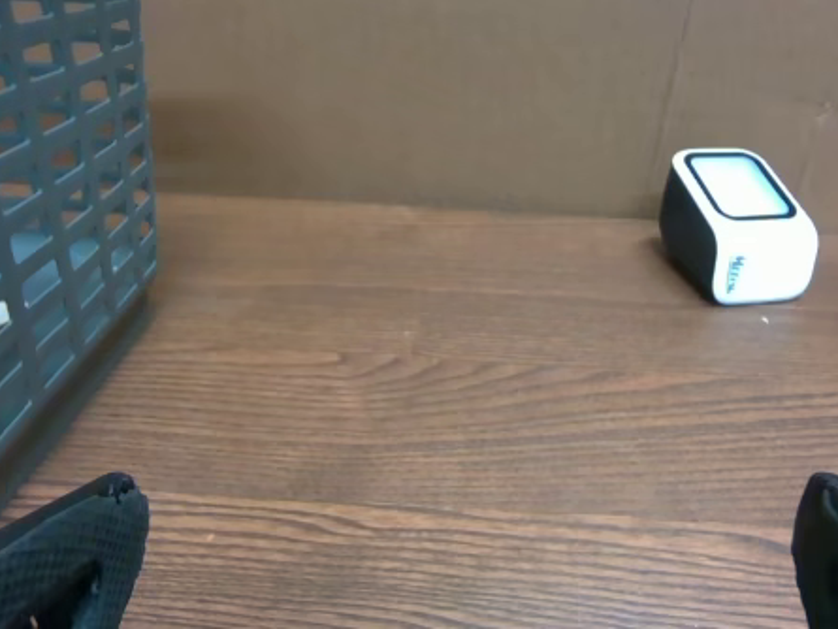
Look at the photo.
distance camera to the grey basket at (2, 104) (centimeters): 24.1
lateral correction for the grey basket at (2, 104): left
TCP vertical move in camera frame for the grey basket at (2, 104): up
